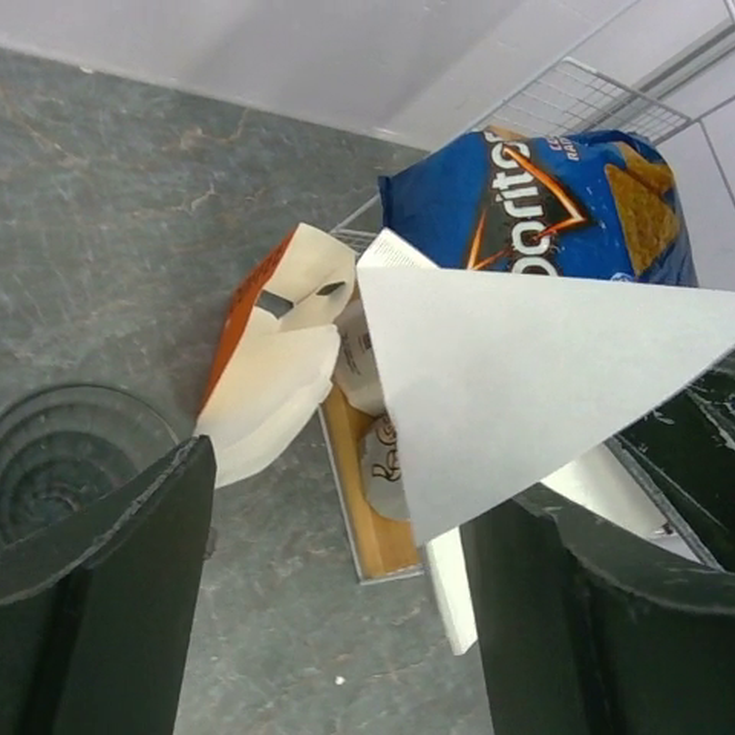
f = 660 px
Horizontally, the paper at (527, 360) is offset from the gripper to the right.
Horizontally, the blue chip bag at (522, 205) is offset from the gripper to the right.
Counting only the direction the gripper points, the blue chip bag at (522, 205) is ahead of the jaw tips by 27.1 centimeters.
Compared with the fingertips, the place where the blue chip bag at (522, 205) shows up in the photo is higher.
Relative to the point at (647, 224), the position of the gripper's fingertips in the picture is lower.
